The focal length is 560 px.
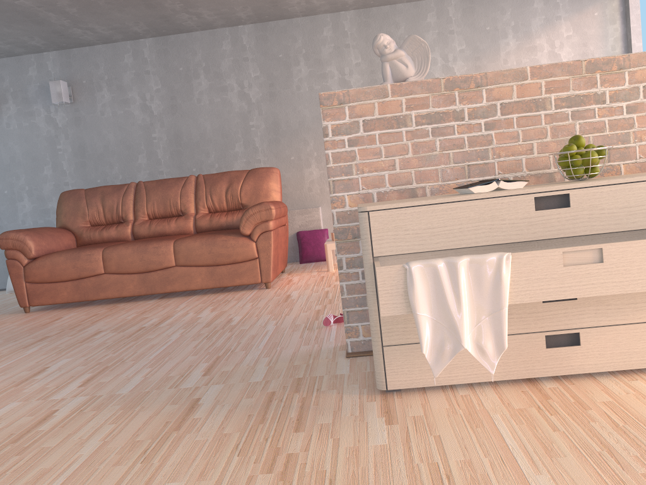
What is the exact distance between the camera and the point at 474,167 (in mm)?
2159

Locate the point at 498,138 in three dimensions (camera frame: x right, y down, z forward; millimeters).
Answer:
(673, -398, 2143)

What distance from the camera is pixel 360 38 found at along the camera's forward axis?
5.68 metres

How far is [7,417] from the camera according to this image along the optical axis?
2.01 m

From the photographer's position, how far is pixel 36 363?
274 cm

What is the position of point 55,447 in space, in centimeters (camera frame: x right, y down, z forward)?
(-81, 62, 169)

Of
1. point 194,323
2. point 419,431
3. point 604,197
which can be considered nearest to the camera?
point 419,431

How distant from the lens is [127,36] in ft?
18.7

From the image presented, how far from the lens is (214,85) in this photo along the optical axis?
5826mm

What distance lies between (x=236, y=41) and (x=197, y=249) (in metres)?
2.64

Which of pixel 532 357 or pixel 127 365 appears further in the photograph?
pixel 127 365

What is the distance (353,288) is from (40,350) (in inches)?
73.7

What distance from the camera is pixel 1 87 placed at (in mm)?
5974

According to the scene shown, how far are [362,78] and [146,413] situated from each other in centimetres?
456

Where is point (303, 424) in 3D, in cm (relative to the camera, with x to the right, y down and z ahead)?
(-6, 54, 165)

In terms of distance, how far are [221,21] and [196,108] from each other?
2.97ft

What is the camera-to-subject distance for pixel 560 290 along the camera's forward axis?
1525 mm

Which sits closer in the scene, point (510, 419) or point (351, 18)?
point (510, 419)

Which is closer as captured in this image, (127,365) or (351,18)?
(127,365)

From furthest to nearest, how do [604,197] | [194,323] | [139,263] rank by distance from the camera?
[139,263] > [194,323] > [604,197]

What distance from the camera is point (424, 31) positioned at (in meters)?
5.63

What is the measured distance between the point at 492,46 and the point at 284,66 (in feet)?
6.89

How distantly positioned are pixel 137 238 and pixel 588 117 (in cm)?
382
